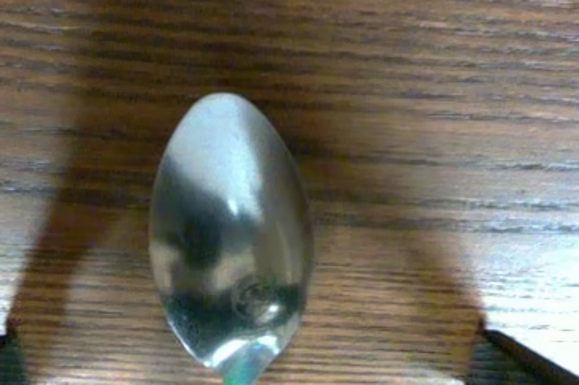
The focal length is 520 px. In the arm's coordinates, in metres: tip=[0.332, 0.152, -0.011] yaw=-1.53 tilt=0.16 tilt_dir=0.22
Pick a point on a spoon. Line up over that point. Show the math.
Spoon: at (229, 257)
Where the gripper would land: (246, 360)
Gap right in the image ≈ -0.002 m
Gap up in the image ≈ 0.027 m
Image right, in the arm's axes = (cos(yaw), sin(yaw)) = (cos(-1.53), sin(-1.53)) = (0.041, -0.999)
Image up, in the arm's axes = (-sin(yaw), cos(yaw)) = (0.999, 0.041)
Move = gap right × image right + gap up × image up = -0.002 × (0.041, -0.999) + 0.027 × (0.999, 0.041) = (0.027, 0.003) m
Target = tip + move = (0.332, 0.152) + (0.027, 0.003) = (0.359, 0.155) m
Distance to move = √(0.027² + 0.003²) = 0.027 m
Lined up already (within 0.02 m)? 0.027 ≥ 0.02, so no
